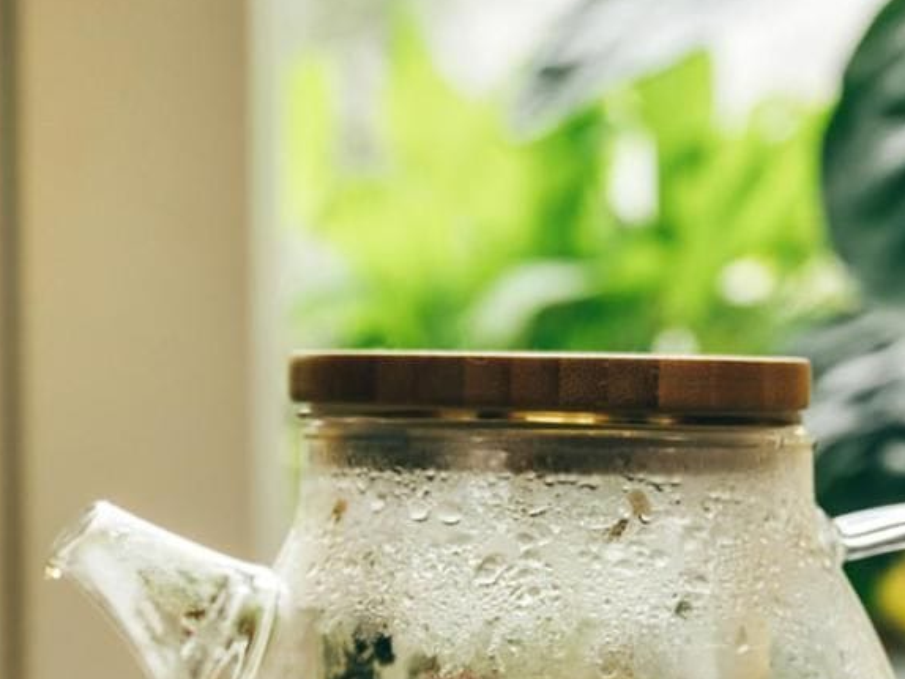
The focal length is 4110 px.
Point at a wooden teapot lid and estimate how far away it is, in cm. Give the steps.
Position in the image: (557, 383)
Edges: (287, 378), (811, 389)
Size in the image = √((811 − 287)² + (389 − 378)²) = 524 px
True size ≈ 9.2 cm
Distance = focal length × true size / size in the image = 4110 × 9.2 / 524 = 72.2 cm
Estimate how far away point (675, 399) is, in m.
0.721
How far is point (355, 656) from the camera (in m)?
0.738
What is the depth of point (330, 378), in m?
0.735
